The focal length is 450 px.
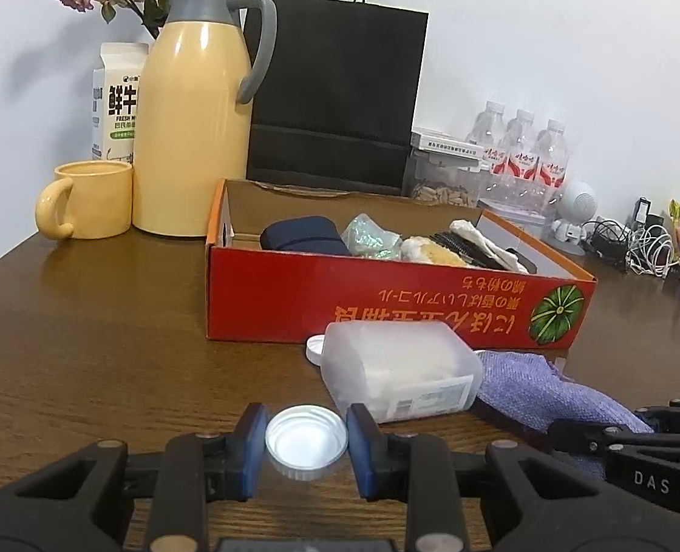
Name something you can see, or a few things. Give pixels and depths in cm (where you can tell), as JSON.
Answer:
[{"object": "yellow thermos", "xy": [192, 111], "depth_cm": 44.7}, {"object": "white bottle cap", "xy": [306, 440]}]

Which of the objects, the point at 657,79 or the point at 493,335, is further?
the point at 657,79

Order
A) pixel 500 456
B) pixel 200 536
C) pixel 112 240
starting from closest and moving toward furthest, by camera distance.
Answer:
pixel 200 536, pixel 500 456, pixel 112 240

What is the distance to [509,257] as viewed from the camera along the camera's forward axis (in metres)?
0.383

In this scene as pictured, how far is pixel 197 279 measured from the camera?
1.315ft

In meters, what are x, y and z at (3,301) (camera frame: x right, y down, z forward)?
(-0.282, 0.017, 0.306)

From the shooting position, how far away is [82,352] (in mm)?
269

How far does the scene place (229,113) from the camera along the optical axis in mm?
467

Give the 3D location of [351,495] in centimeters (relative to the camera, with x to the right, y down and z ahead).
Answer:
(0.7, 10.6, 20.2)

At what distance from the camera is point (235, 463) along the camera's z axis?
0.096 metres

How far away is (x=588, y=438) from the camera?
0.660 feet

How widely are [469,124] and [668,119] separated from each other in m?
0.502

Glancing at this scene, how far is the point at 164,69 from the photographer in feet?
1.408

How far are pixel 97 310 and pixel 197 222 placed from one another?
193 millimetres

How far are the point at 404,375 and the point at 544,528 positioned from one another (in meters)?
0.186

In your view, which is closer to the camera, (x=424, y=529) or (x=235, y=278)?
(x=424, y=529)

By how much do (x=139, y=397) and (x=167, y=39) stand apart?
0.391m

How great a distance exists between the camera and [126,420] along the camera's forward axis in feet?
0.722
